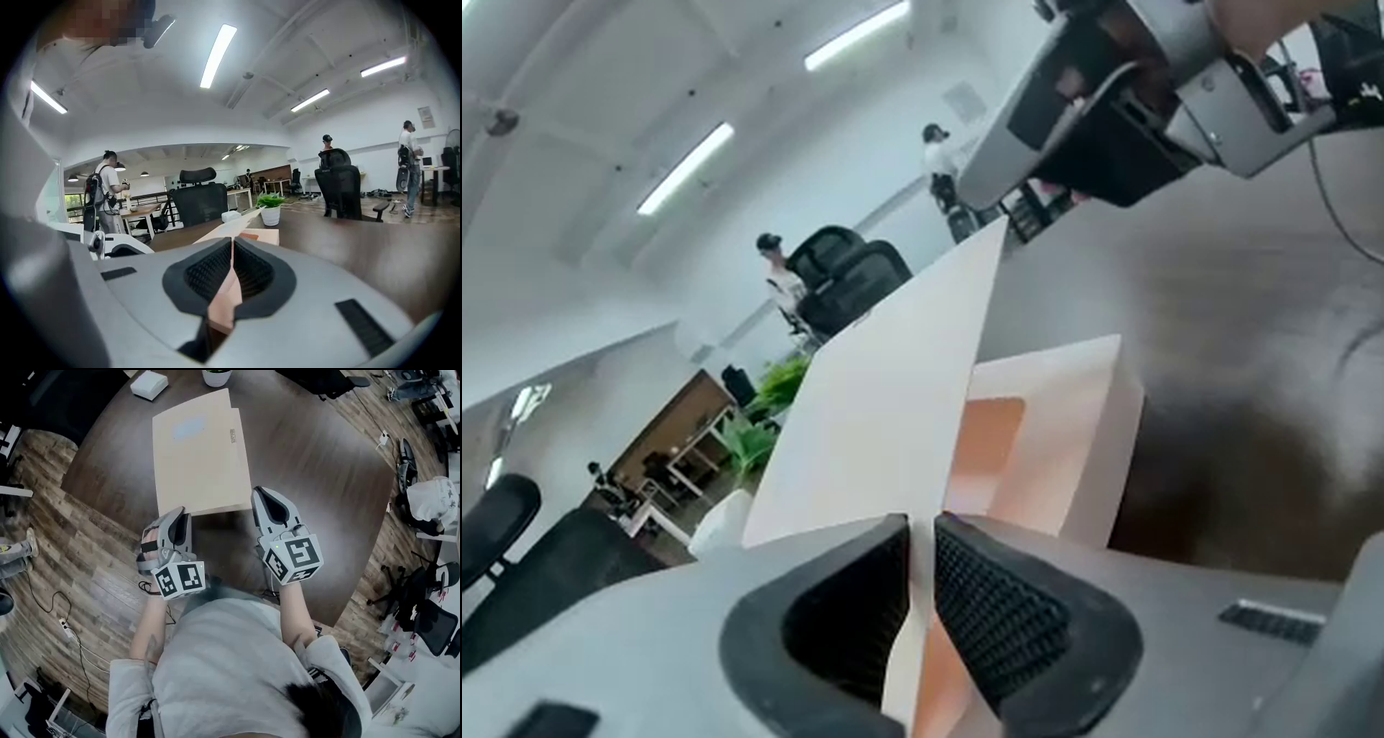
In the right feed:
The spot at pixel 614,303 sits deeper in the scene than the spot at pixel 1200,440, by two hundred sixty-six centimetres.
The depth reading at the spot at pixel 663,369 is three hundred ninety-three centimetres.
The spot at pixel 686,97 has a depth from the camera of two hundred seven centimetres.
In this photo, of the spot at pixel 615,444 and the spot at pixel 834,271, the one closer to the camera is the spot at pixel 834,271.
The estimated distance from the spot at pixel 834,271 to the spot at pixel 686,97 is three hundred six centimetres.
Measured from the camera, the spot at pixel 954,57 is three hundred forty-one centimetres away.
